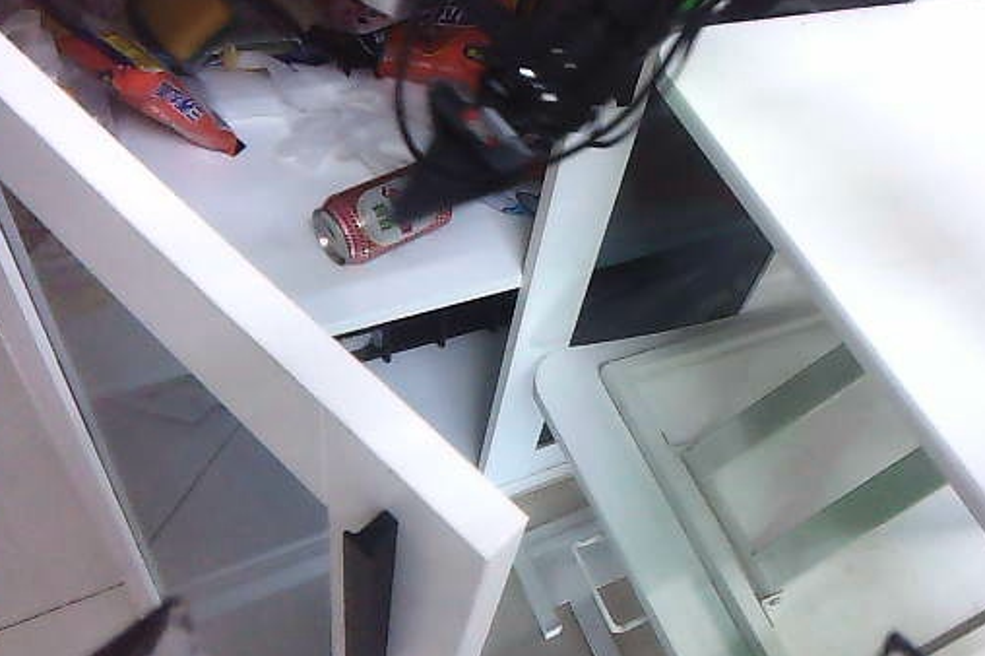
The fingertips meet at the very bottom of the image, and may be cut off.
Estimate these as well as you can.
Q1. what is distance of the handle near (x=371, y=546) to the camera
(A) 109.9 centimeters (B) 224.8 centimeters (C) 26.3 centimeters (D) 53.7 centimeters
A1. C

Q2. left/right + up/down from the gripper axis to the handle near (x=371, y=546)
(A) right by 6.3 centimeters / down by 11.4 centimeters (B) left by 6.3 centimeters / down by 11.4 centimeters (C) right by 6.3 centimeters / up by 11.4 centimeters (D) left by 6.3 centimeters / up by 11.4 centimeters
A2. B

